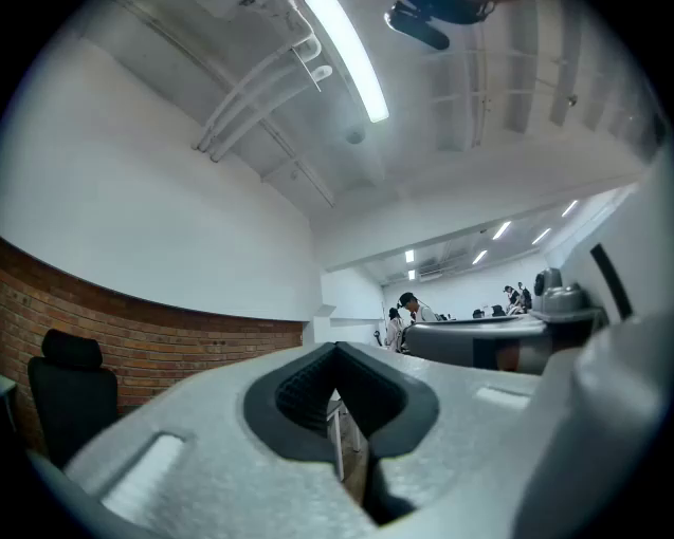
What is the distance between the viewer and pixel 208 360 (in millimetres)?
942

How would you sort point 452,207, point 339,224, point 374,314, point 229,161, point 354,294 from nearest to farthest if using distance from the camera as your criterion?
point 229,161, point 452,207, point 339,224, point 354,294, point 374,314

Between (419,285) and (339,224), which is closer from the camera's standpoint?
(339,224)

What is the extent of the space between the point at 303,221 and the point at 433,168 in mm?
2147

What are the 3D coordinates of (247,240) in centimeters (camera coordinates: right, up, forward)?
(-87.5, 28.2, 141.9)

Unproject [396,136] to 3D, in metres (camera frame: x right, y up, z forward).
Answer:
(0.733, 1.644, 1.558)

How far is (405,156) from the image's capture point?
5.985ft

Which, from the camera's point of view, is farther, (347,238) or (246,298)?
(347,238)

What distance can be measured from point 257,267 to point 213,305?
0.575 m

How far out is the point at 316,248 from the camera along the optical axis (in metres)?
2.454

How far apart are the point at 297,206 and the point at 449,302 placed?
22.113 feet

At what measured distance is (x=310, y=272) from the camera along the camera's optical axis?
2.285 meters

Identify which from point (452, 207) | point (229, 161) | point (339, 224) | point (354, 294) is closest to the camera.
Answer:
point (229, 161)

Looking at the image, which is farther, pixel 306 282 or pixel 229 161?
pixel 306 282

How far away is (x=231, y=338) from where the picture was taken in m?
1.177

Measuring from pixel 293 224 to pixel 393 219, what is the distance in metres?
1.389

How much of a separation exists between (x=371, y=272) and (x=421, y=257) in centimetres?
195.4

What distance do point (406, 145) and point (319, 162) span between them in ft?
3.871

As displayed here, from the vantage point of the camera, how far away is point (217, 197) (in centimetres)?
115.7

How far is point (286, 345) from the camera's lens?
1.747 m

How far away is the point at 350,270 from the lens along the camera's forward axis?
153.52 inches

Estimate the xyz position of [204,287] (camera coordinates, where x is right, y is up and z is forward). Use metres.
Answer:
(-0.970, -0.139, 0.972)

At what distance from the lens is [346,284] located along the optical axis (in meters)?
3.460
